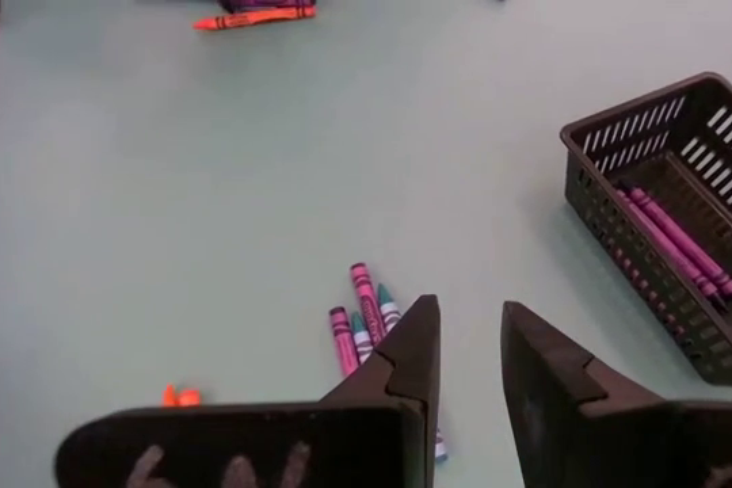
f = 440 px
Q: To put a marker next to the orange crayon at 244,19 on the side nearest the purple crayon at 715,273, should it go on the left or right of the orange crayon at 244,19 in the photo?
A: right
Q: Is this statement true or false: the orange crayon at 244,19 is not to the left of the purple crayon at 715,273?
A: false
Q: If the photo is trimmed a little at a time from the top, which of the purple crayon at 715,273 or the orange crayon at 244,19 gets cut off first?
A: the orange crayon
